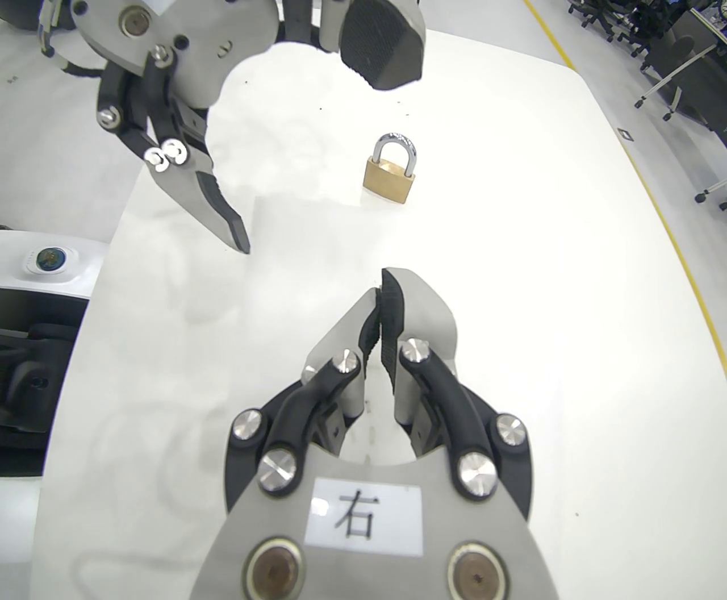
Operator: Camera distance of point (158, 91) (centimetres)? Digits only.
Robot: 10.2
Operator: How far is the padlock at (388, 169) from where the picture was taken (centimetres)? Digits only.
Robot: 23.9
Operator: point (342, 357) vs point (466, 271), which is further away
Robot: point (466, 271)
